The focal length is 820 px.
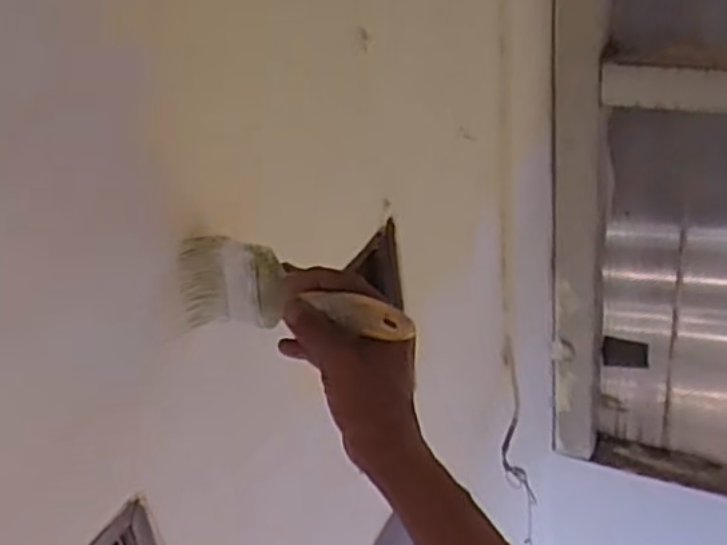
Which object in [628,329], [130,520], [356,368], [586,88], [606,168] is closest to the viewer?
[356,368]

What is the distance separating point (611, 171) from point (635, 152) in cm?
5.5

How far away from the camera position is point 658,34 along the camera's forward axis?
1.46 meters

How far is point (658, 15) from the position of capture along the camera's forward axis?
145.9cm

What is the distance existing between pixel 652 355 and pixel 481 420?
1.948 ft

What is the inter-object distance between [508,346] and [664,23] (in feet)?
2.05

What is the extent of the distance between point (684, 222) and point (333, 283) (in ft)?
3.99

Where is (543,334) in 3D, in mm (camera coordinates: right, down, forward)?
(372, 129, 1719)

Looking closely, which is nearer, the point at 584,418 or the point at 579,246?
the point at 579,246

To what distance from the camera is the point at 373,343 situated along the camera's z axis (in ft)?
1.73

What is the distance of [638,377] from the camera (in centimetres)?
178.2

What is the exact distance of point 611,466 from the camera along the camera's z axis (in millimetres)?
1816

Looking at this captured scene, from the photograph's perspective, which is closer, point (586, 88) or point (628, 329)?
point (586, 88)

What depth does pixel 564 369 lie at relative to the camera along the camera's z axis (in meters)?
1.75

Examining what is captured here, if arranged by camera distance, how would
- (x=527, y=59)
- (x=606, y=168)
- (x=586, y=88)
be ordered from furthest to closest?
1. (x=606, y=168)
2. (x=586, y=88)
3. (x=527, y=59)

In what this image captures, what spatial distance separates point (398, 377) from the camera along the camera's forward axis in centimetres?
51.6

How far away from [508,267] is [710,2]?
1.817 feet

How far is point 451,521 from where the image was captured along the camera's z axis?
471mm

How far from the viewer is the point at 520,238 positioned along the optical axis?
1.60 m

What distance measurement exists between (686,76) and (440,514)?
1174 millimetres

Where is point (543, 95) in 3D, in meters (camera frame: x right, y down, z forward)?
(0.305, -0.301, 1.409)

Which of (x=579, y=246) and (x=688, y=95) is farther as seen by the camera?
(x=579, y=246)

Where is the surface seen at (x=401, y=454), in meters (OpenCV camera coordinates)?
(0.023, 0.109, 0.495)
